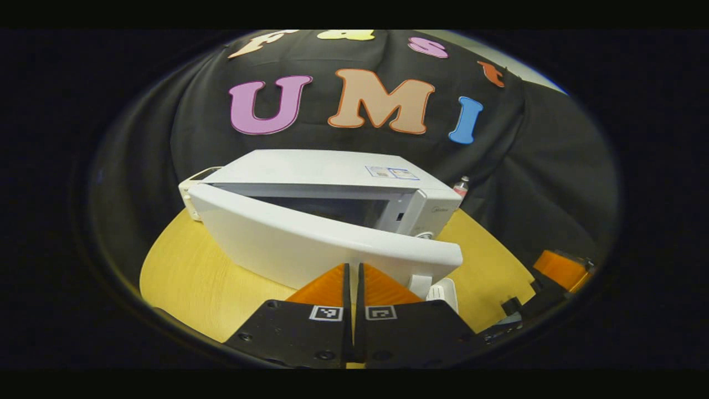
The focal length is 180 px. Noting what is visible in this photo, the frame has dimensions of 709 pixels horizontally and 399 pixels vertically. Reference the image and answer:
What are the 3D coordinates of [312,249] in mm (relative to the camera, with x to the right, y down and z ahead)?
(-38, 50, 152)

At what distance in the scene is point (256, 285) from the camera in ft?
0.939

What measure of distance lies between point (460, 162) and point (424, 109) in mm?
284

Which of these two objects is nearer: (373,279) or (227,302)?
(373,279)

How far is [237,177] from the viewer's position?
8.30 inches

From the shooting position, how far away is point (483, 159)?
1.951 ft

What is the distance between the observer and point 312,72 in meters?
0.434

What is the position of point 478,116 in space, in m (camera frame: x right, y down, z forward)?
(0.502, -0.386, 0.500)

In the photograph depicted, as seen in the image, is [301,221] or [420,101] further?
[420,101]

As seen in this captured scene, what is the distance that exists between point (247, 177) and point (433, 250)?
0.251m

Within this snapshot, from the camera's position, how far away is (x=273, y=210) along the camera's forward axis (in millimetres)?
153

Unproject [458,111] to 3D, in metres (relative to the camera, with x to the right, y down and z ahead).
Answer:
(0.392, -0.380, 0.499)

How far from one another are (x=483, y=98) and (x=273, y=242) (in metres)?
0.830

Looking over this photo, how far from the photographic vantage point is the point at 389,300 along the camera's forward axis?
85 millimetres

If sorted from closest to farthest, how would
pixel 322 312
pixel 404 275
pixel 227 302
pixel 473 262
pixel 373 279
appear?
pixel 322 312 < pixel 373 279 < pixel 404 275 < pixel 227 302 < pixel 473 262

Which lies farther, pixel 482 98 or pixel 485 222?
pixel 485 222

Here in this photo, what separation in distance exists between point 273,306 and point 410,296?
77mm

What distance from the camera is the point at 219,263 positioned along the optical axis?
0.307 m

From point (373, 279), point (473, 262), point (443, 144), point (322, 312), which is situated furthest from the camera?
point (443, 144)

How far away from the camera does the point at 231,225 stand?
165 millimetres

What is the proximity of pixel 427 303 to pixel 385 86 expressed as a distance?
0.649 metres

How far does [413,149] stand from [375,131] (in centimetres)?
15.9

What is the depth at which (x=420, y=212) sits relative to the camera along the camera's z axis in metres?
0.243
